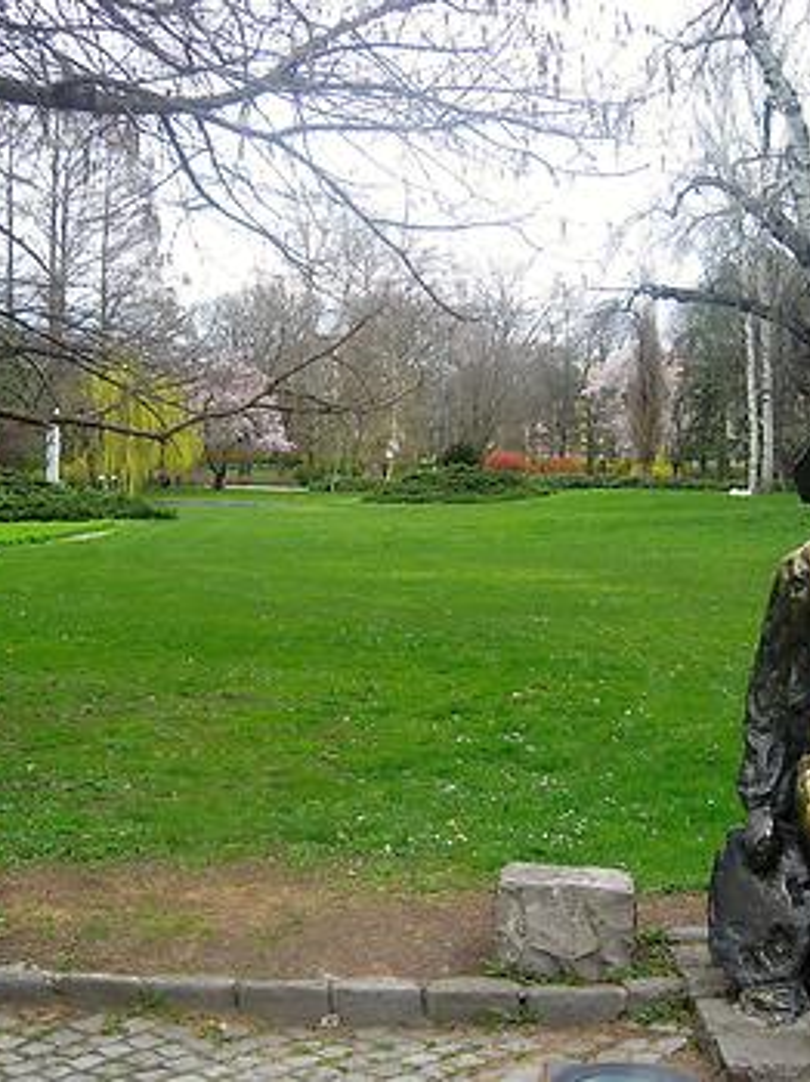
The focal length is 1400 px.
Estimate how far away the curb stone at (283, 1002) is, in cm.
580.9
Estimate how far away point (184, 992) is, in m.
5.828
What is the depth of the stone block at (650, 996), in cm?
571.9
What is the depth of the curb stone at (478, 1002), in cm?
574.6
